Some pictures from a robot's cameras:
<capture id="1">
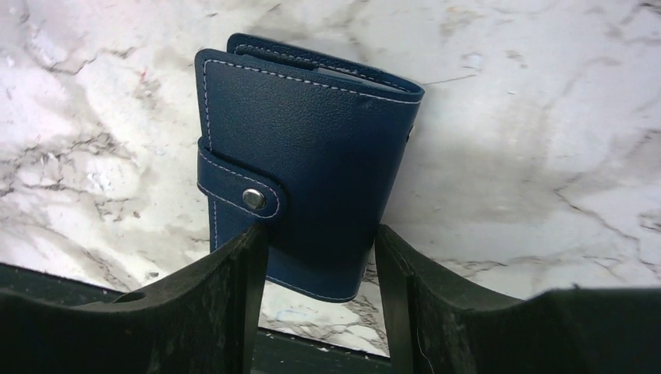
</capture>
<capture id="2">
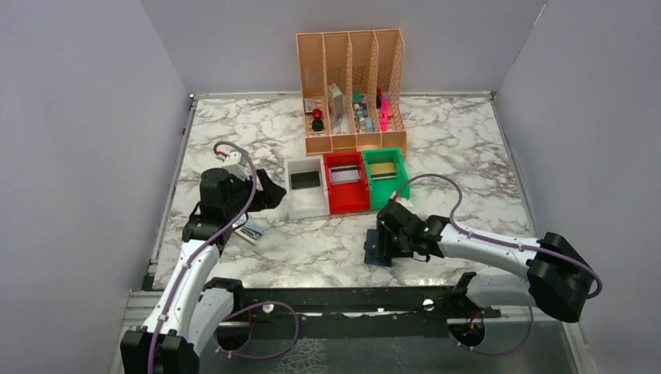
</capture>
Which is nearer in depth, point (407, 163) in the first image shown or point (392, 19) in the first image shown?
In the depth comparison of point (407, 163) in the first image shown and point (392, 19) in the first image shown, the closer one is point (392, 19) in the first image shown.
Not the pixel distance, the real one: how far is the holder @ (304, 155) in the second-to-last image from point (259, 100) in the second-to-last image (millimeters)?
The segment joining the holder @ (304, 155) in the second-to-last image and point (259, 100) in the second-to-last image has a length of 24 mm.
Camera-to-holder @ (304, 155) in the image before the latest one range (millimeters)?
Relative to the camera, the holder @ (304, 155) in the image before the latest one sits at a depth of 122 mm.
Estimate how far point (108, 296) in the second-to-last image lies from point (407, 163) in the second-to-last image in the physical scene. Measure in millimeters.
The direct distance between point (407, 163) in the second-to-last image and point (108, 296) in the second-to-last image works out to 233 mm.
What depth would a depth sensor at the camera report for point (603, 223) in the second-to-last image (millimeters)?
Point (603, 223) in the second-to-last image lies at roughly 129 mm from the camera.
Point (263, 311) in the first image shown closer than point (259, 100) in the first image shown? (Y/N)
N
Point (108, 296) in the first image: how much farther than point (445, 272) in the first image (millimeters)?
Measured from the camera, point (108, 296) in the first image sits behind point (445, 272) in the first image by 148 mm.
